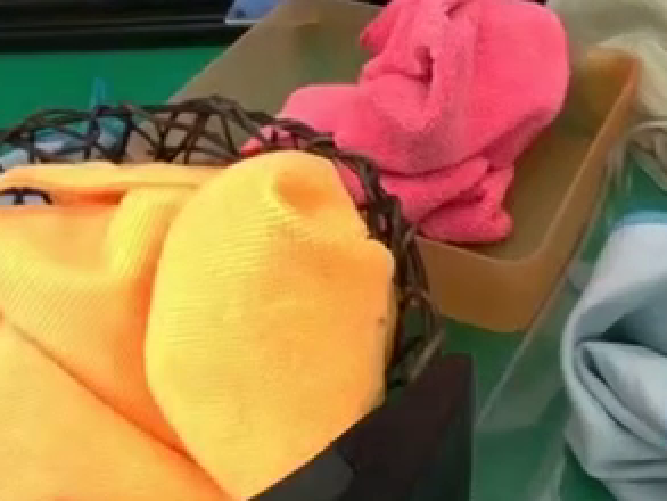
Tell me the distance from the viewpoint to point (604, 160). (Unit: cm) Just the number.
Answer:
39.4
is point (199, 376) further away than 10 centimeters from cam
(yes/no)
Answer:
yes
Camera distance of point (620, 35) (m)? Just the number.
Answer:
0.463
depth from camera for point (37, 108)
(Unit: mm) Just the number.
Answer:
623
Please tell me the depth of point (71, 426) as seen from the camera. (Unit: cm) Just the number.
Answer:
25.8
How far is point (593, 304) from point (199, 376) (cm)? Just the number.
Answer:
14.9
